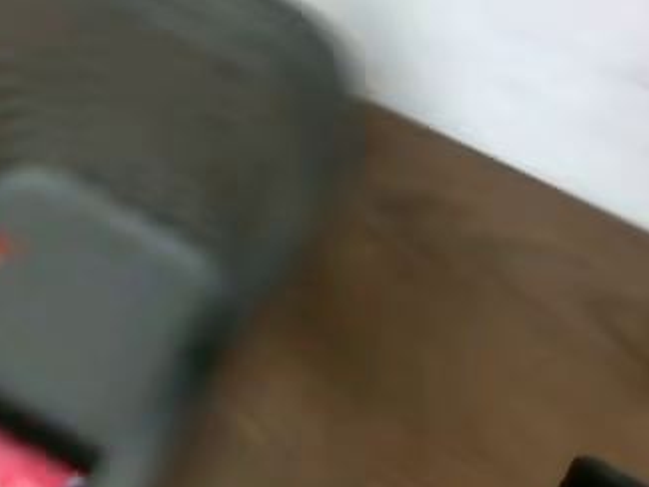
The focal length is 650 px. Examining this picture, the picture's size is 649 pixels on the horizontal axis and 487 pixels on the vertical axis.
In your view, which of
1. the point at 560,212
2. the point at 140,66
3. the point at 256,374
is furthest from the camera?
the point at 560,212

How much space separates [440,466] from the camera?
51.9 centimetres

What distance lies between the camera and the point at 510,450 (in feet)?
1.756

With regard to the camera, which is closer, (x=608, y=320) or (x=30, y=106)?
(x=30, y=106)

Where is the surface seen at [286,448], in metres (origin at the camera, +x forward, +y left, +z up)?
(0.501, 0.031, -0.160)

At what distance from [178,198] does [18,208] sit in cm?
14.8

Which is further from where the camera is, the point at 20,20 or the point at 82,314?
the point at 82,314

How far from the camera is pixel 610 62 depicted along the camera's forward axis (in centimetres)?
52.0

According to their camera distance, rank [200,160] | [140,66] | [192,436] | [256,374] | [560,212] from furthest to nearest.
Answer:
1. [560,212]
2. [256,374]
3. [192,436]
4. [200,160]
5. [140,66]

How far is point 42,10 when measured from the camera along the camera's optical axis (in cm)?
39.5

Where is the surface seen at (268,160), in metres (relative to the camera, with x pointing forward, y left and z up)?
(0.413, 0.037, 0.052)

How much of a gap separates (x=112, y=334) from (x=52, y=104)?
18.4cm

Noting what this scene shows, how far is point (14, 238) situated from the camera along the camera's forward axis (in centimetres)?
51.6

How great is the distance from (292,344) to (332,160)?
25.3cm

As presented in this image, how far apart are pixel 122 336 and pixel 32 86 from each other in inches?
7.99

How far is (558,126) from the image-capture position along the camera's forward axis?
58.9 centimetres

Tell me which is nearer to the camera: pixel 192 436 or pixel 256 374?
pixel 192 436

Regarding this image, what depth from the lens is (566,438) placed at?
54.9 cm

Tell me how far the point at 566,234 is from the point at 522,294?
0.082 metres

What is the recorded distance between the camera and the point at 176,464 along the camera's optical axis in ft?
1.573

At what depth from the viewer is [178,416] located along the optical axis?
248mm

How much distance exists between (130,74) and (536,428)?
417 millimetres

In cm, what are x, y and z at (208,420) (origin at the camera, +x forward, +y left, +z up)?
(49.9, 9.2, -13.9)
